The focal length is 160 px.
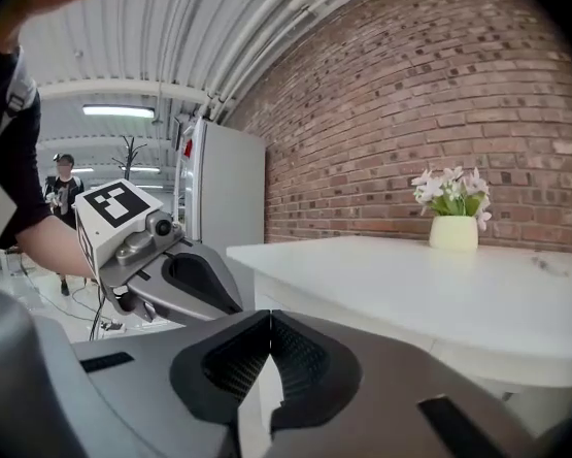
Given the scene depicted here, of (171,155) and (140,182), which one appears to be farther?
(140,182)

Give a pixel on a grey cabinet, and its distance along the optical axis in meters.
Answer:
(222, 198), 1.017 meters

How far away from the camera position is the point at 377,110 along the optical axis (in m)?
0.621

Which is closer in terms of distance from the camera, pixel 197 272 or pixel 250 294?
pixel 197 272

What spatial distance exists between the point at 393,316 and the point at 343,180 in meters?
0.803

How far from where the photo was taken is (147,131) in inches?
102.21

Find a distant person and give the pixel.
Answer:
[63, 194]

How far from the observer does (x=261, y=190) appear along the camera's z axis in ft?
4.026

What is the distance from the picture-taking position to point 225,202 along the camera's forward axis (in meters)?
1.032

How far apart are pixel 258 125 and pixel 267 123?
7.56 inches

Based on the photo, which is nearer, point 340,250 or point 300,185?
point 340,250

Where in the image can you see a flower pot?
(452, 221)

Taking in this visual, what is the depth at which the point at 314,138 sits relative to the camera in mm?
933

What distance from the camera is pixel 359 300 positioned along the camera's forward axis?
126 mm

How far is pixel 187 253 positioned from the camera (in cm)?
15.0

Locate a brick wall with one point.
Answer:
(440,86)

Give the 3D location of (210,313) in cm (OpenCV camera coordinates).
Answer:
(-6.1, 6.9, 11.0)

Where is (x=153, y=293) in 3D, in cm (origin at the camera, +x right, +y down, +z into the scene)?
(-11.1, 5.4, 9.9)

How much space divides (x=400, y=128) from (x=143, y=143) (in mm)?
4990

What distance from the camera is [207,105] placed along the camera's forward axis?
1.813m

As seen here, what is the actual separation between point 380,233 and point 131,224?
2.616 feet
